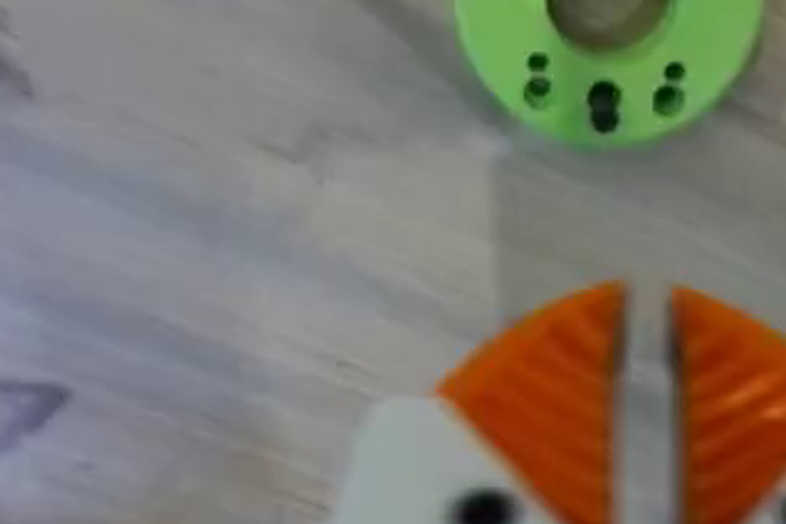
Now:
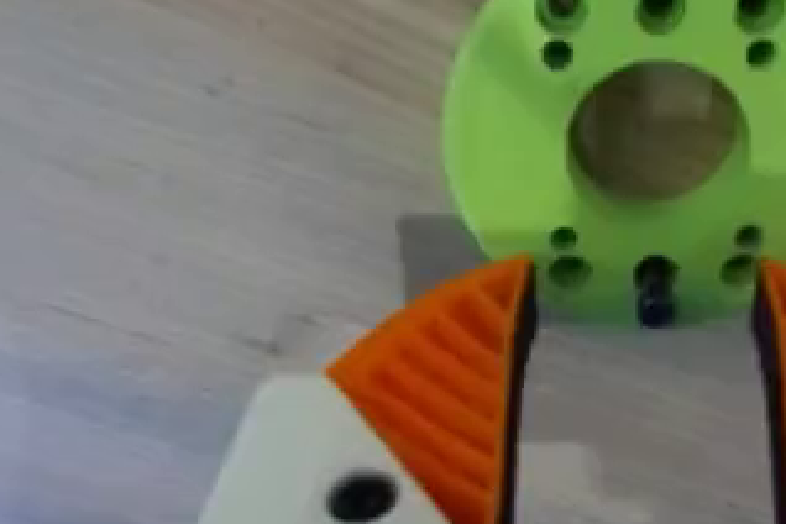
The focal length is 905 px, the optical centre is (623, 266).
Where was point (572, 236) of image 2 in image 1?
[544, 60]
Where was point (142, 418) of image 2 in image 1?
[171, 214]
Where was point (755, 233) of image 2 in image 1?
[678, 69]
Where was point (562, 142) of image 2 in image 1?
out of view
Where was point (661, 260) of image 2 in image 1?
[609, 85]
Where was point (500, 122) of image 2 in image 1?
out of view
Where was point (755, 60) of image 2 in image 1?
out of view
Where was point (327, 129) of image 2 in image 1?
out of view
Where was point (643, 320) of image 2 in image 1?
[596, 125]
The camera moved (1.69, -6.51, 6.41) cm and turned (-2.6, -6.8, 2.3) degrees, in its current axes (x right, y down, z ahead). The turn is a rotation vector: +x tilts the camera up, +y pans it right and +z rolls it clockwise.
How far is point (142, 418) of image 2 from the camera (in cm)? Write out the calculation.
Same point in image 1: (171, 214)
Lens distortion: small
Without the rotation = (171, 214) rotated by (2.6, 6.8, -2.3) degrees = (295, 192)
Shift in y = 192 - 418 = -226 px
Pixels from centre = 192 - 266 = -74 px
Depth = (focal length · move down - pixels from centre · move ahead) / shift = (905 · (-6.51) - (-74) · 6.41) / (-226) = (-5891.55 - (-474.34)) / (-226) = -5417.21 / (-226) = 24.0 cm
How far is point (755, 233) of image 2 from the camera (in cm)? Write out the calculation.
Same point in image 1: (678, 69)
Lens distortion: small
Without the rotation = (678, 69) rotated by (2.6, 6.8, -2.3) degrees = (779, 18)
Shift in y = 18 - 233 = -215 px
Pixels from centre = 18 - 266 = -248 px
Depth = (focal length · move down - pixels from centre · move ahead) / shift = (905 · (-6.51) - (-248) · 6.41) / (-215) = (-5891.55 - (-1589.68)) / (-215) = -4301.87 / (-215) = 20.0 cm
